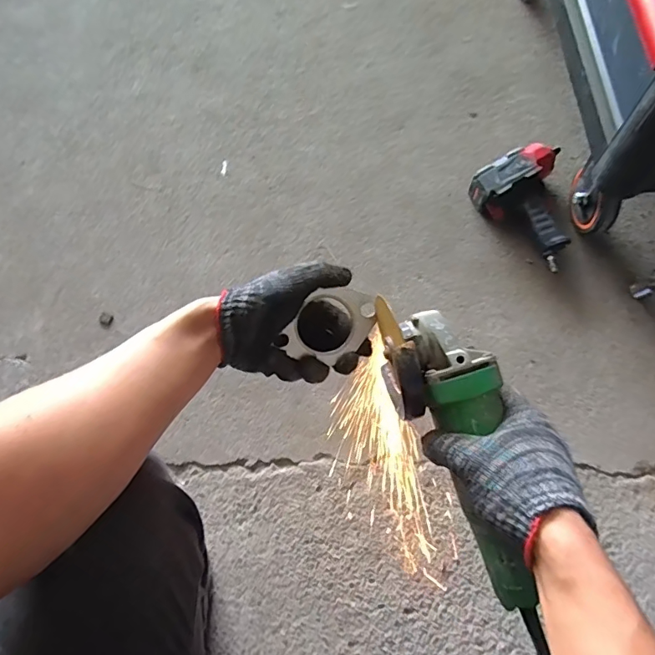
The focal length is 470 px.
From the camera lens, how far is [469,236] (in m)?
0.855

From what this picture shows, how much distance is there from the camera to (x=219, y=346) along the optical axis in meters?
0.408

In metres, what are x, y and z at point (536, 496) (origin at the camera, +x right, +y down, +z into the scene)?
(0.148, 0.119, 0.333)

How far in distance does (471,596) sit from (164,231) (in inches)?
31.46

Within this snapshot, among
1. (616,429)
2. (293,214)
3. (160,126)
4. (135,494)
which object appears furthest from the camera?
(160,126)

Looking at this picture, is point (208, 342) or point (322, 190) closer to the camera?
point (208, 342)

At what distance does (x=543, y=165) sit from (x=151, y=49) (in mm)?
897

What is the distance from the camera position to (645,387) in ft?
2.431

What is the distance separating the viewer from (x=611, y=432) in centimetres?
71.8

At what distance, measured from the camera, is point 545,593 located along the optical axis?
1.037ft

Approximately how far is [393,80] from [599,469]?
0.850 m

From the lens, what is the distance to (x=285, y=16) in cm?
111.0

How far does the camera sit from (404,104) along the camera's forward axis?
39.24 inches

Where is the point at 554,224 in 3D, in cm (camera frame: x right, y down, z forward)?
(38.6, -17.6, 80.1)

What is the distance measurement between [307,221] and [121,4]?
30.88 inches

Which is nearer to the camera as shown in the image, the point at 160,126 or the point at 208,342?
the point at 208,342

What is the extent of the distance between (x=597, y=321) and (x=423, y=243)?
0.318m

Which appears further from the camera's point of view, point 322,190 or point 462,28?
point 462,28

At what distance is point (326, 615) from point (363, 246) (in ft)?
1.941

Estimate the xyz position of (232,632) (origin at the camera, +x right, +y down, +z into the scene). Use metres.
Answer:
(-0.133, 0.426, 0.659)

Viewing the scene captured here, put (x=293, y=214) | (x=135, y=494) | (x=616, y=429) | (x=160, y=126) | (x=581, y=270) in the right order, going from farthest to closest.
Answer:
1. (x=160, y=126)
2. (x=293, y=214)
3. (x=581, y=270)
4. (x=616, y=429)
5. (x=135, y=494)

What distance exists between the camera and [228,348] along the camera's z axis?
413 mm

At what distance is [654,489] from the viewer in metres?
0.689
